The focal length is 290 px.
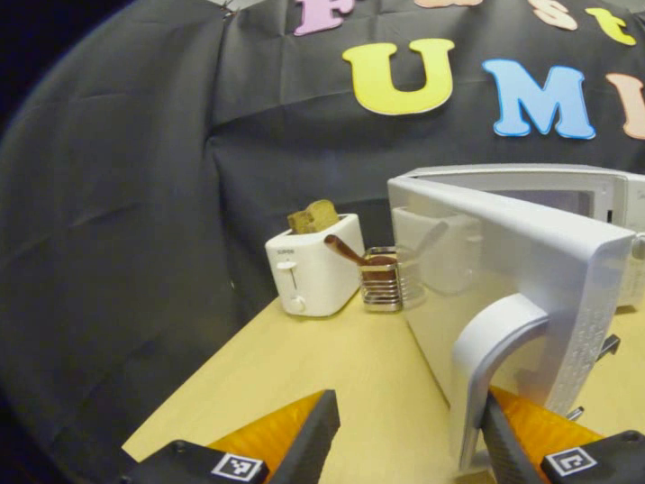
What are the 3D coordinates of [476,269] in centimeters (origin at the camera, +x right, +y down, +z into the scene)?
(8.8, 1.8, 14.9)

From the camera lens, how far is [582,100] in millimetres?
536

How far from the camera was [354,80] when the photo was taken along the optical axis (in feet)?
2.543

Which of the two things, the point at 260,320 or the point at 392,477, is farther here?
the point at 260,320

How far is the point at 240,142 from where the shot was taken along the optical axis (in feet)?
2.959

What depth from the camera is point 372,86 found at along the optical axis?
0.765 meters

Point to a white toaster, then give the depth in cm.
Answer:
(311,270), 51.8 cm

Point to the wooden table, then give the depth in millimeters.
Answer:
(328, 369), 390 millimeters

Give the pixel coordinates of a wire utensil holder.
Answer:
[382, 284]

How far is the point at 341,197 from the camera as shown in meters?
0.860

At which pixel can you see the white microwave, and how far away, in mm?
(615,194), 256 mm

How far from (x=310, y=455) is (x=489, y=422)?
0.080m

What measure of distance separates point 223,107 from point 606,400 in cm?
126.1

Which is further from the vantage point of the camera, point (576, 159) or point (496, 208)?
point (576, 159)

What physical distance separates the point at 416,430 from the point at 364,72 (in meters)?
0.993

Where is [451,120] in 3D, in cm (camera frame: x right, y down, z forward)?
(35.1, -42.0, 71.9)

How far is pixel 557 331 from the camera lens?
7.8 cm

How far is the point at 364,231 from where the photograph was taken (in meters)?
0.865

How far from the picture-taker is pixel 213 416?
0.314m

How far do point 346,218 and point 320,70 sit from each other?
0.603 meters
